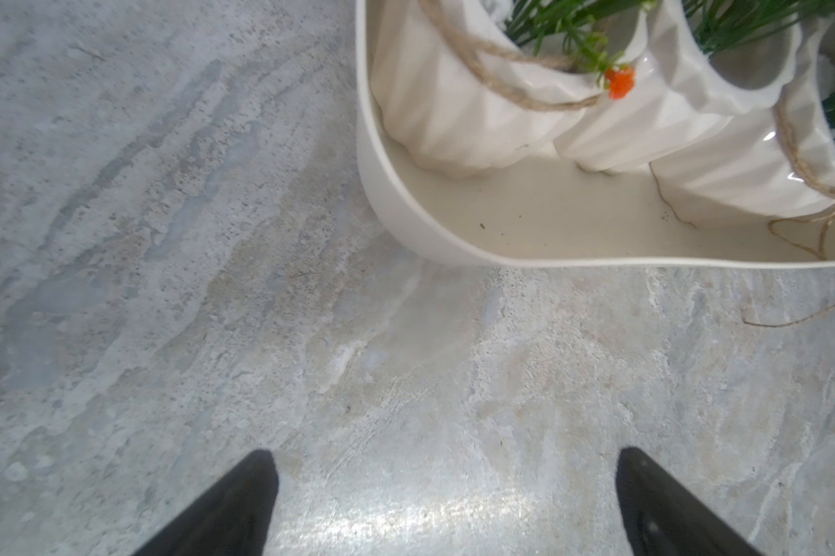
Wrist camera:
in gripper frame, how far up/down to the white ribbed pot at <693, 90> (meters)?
Up by 0.082 m.
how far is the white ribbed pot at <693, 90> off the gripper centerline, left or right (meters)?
Right by 0.096 m.
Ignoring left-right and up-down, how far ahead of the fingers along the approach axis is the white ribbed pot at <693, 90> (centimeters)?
Approx. 8.9 cm.
